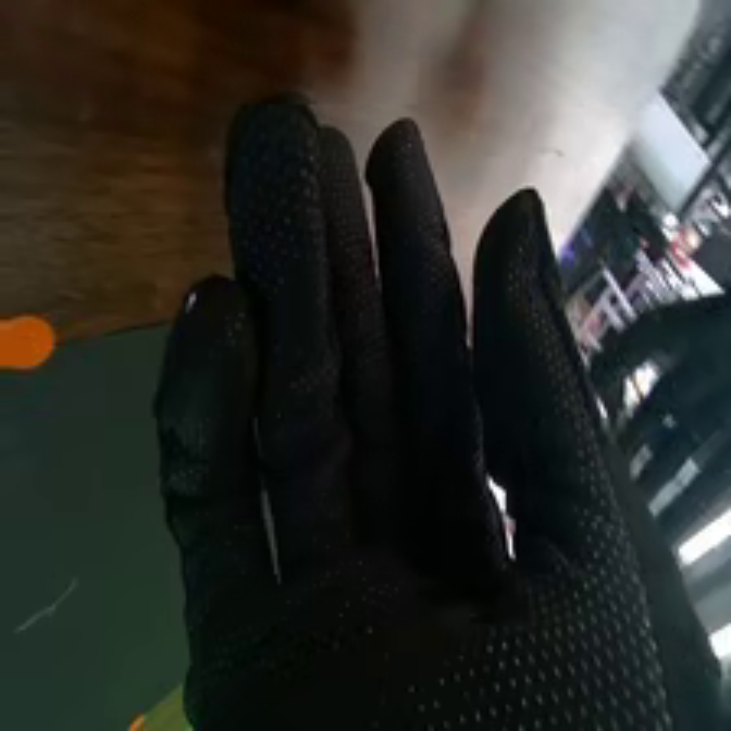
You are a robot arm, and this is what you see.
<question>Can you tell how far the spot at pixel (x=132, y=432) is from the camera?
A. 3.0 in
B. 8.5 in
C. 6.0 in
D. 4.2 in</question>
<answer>C</answer>
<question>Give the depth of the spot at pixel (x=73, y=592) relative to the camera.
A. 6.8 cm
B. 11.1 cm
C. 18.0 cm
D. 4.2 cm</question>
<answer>C</answer>
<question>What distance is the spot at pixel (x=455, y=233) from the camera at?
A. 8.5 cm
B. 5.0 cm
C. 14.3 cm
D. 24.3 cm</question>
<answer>D</answer>
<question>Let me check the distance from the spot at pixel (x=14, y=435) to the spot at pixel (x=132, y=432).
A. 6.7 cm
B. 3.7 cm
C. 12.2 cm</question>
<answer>B</answer>
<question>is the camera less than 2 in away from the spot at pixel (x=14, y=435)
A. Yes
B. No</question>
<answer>B</answer>
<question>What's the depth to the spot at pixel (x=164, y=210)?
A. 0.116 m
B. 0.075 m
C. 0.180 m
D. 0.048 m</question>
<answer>A</answer>
